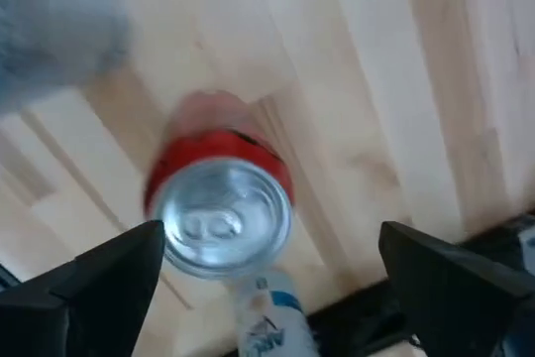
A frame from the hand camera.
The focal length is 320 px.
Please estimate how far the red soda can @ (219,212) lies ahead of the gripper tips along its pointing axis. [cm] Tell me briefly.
Approximately 1.4 centimeters.
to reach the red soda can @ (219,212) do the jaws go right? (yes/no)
No.
